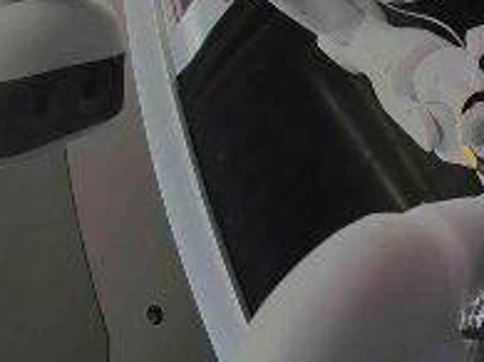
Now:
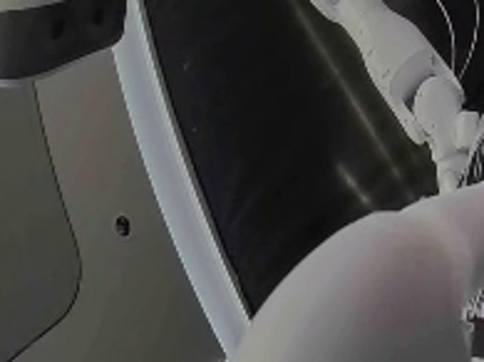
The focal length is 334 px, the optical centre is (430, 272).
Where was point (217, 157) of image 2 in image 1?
[252, 248]
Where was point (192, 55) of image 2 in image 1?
[226, 146]
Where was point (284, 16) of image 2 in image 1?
[314, 103]
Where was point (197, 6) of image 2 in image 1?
[230, 97]
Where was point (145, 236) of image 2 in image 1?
[178, 326]
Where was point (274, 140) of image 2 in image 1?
[308, 229]
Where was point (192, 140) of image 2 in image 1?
[228, 230]
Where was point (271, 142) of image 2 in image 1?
[306, 232]
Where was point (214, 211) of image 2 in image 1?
[250, 303]
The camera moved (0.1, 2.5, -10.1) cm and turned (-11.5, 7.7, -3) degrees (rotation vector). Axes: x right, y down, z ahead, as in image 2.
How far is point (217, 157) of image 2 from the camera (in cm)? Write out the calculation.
In image 1: (252, 248)
Lens distortion: too large to triangulate
Depth ≈ 147.6 cm
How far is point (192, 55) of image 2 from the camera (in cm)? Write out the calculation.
In image 1: (226, 146)
Lens distortion: too large to triangulate
Depth ≈ 134.5 cm
